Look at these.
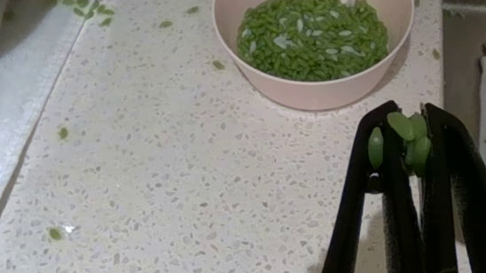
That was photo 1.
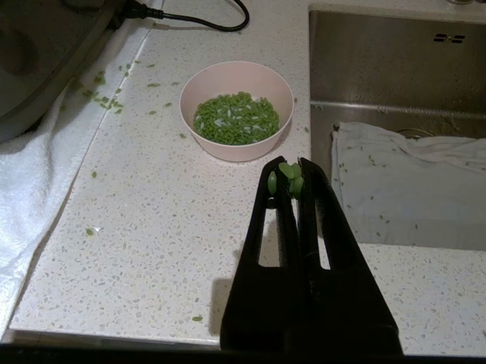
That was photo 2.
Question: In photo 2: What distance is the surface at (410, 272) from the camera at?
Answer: Around 27.2 cm

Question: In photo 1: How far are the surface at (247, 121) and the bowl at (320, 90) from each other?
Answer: Around 5.5 cm

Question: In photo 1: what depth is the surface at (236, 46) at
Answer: Around 35.4 cm

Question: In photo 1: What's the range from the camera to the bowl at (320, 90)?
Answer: Around 31.2 cm

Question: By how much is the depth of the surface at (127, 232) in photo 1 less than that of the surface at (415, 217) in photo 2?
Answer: 19.2 cm

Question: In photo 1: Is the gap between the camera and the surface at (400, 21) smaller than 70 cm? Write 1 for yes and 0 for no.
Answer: 1

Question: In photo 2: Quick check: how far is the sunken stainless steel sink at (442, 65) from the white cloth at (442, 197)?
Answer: Around 22.8 cm

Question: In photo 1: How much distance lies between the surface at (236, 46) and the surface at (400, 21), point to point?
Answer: Around 10.0 cm

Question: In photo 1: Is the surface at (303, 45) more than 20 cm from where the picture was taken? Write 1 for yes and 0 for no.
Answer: 1

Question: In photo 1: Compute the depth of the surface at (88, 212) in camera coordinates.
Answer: Around 33.1 cm

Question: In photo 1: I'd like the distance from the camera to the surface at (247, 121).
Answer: Around 34.7 cm

